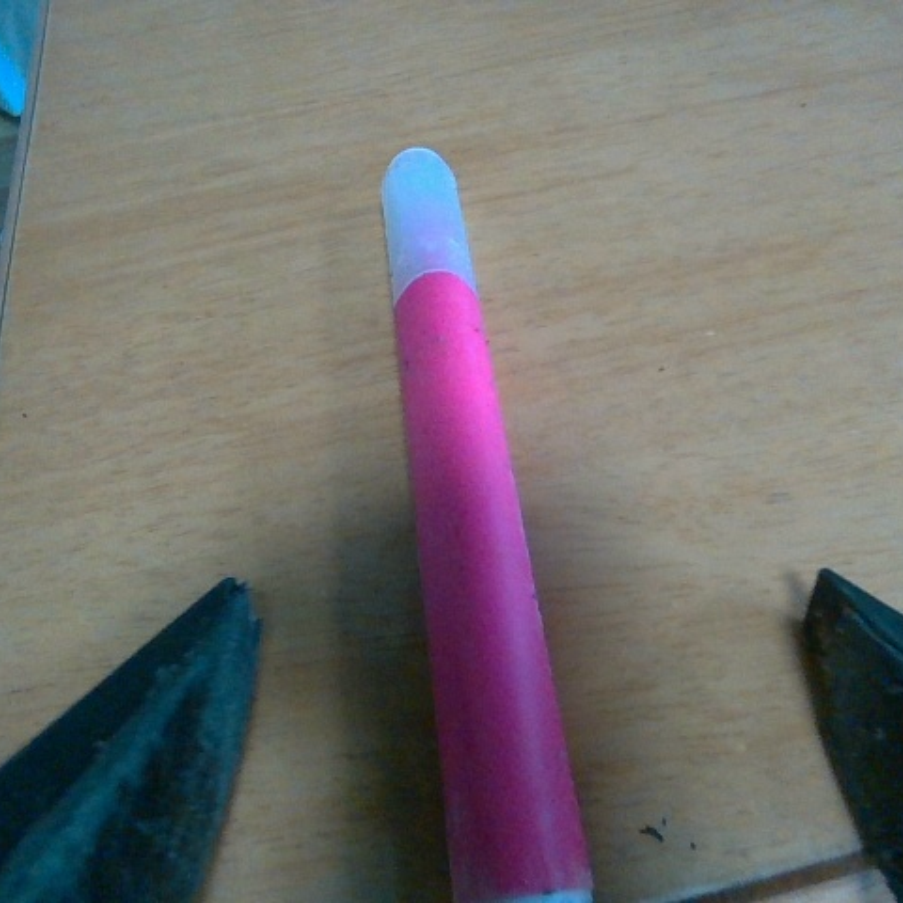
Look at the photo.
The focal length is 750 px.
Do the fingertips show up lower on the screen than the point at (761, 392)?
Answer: yes
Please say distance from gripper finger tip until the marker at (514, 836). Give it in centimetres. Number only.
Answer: 3.3
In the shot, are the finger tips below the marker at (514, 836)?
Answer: no
